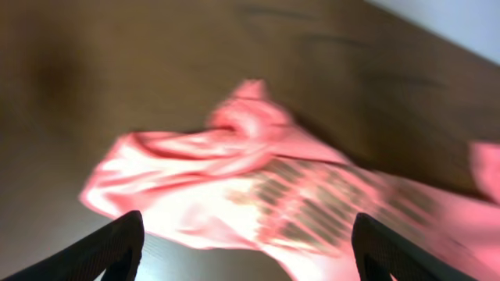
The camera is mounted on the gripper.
Compared with the fingertips, the pink garment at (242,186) sits off to the side by 8mm left.
Ignoring sideways offset, the pink garment is ahead of the fingertips along the tool axis by 191mm.
